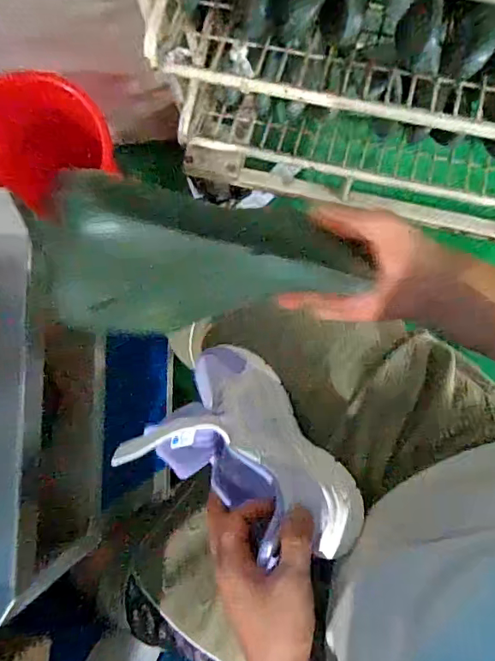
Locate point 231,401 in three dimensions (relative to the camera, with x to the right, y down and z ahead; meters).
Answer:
(-0.016, 0.073, 0.481)

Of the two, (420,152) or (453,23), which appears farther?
(420,152)

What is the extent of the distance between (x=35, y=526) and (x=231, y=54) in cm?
66.1

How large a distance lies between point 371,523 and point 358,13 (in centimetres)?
61.5

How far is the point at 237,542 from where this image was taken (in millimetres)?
378

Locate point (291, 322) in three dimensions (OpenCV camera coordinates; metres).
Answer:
(0.051, -0.007, 0.565)

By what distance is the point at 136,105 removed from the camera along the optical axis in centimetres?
107.4

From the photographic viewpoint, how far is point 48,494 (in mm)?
438

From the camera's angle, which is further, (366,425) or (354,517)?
(366,425)

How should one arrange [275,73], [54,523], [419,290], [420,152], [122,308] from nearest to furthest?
[419,290] < [54,523] < [122,308] < [275,73] < [420,152]

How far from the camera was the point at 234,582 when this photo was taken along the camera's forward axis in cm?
36.3

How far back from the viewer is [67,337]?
51.0cm

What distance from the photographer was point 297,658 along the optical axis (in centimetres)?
34.7

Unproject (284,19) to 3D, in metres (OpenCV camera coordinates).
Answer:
(0.047, -0.404, 0.665)

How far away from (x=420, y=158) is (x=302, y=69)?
0.300m

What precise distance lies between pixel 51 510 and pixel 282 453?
0.230m

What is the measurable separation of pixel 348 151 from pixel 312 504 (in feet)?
2.256

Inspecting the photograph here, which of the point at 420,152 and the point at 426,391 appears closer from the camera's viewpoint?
the point at 426,391

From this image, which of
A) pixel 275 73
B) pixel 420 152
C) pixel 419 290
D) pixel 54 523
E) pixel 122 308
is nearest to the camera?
pixel 419 290

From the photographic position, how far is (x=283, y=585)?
1.169 ft

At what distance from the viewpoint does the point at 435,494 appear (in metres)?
0.437

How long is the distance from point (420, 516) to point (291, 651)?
0.168m

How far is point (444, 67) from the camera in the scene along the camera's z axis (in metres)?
0.658
